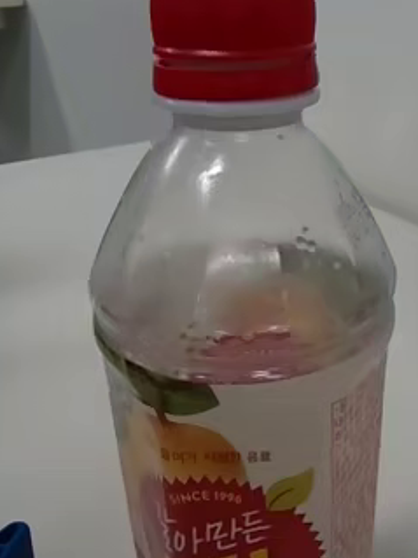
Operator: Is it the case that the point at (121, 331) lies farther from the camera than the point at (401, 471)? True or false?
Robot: False.
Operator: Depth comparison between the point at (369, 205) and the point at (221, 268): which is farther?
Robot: The point at (369, 205).
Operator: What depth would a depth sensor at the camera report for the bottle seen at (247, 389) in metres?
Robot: 0.131 m.
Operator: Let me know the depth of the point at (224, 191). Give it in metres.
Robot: 0.129 m.
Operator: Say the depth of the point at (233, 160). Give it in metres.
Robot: 0.129 m.
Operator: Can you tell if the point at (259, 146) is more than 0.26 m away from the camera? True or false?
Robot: False.
